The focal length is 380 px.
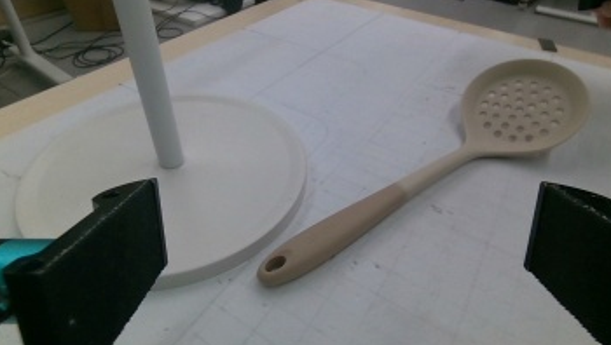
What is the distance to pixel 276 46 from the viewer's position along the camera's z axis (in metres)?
0.495

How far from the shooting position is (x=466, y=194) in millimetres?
298

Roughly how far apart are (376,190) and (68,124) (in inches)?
11.16

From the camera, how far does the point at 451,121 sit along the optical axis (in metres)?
0.377

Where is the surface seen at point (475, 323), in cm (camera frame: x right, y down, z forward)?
(9.8, 8.7, 21.7)

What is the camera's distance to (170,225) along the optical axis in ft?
0.818

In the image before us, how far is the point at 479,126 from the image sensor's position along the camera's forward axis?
352 millimetres

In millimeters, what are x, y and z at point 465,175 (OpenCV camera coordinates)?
(134, 2, 316)

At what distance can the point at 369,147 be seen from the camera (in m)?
0.339

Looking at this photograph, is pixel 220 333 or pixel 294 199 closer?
pixel 220 333

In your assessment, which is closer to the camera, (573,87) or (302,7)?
(573,87)

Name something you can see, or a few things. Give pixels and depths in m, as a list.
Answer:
- spoon [426, 175]: 0.297 m

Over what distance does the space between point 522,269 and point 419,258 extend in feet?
0.220

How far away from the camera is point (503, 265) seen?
24.8 centimetres

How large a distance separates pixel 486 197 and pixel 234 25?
16.97 inches

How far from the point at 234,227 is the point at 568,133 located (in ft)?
0.917

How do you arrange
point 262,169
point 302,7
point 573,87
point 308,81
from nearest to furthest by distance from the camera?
point 262,169 < point 573,87 < point 308,81 < point 302,7

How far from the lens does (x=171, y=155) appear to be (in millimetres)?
284
